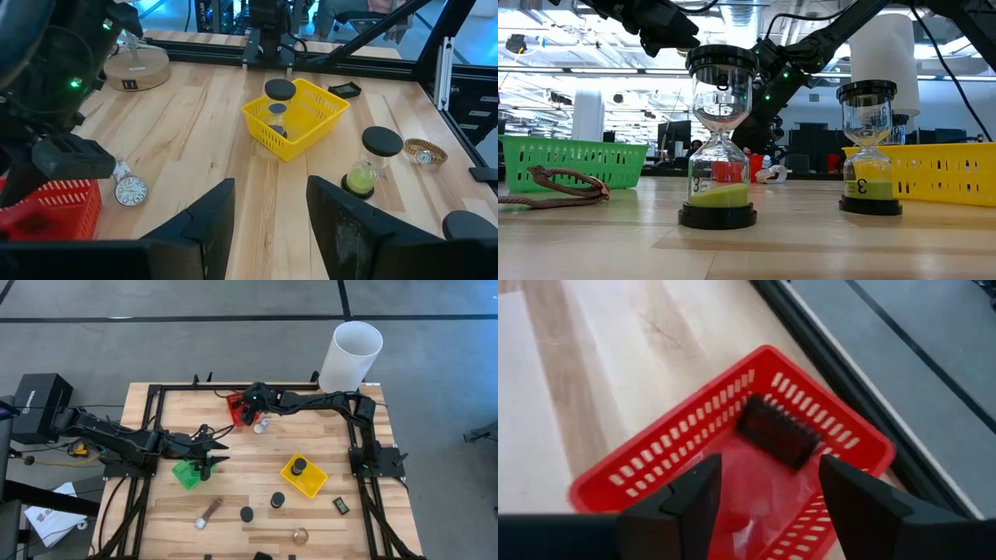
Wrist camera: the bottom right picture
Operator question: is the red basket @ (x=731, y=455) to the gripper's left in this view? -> Yep
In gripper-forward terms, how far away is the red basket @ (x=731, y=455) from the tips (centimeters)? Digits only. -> 8.1
